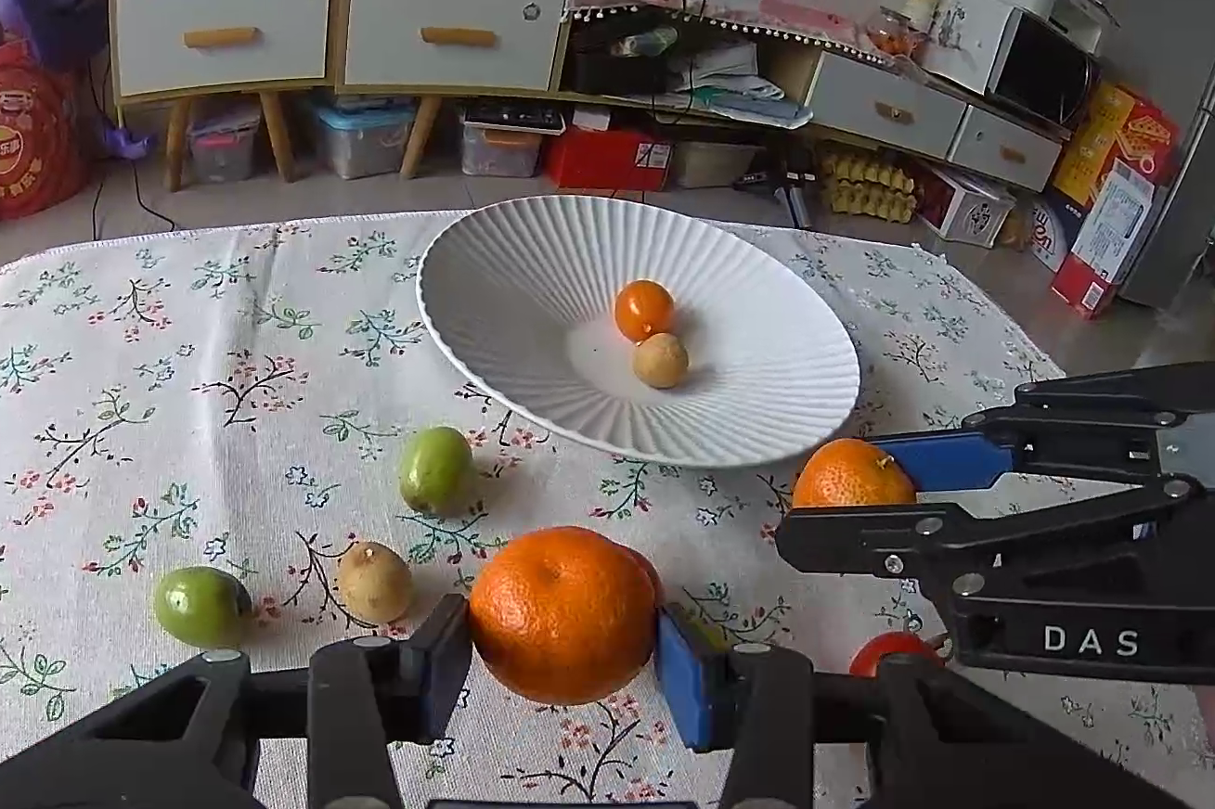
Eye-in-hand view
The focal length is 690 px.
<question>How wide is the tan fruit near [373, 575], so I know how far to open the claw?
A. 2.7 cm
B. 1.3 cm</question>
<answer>A</answer>
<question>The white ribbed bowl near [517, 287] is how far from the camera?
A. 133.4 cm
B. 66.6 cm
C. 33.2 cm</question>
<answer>C</answer>
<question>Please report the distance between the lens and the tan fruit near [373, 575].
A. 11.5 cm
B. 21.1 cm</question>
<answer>B</answer>
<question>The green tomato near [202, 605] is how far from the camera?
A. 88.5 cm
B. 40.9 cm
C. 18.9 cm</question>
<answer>C</answer>
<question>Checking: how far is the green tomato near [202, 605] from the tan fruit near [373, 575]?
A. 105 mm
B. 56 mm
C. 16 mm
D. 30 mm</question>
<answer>B</answer>
